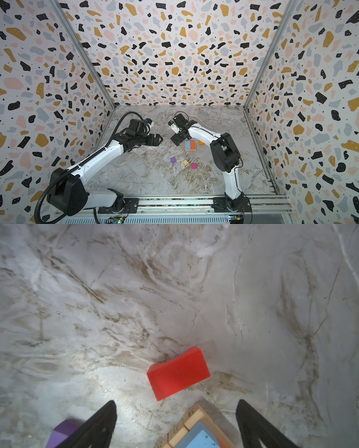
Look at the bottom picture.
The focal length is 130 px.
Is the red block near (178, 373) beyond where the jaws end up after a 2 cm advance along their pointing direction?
Yes.
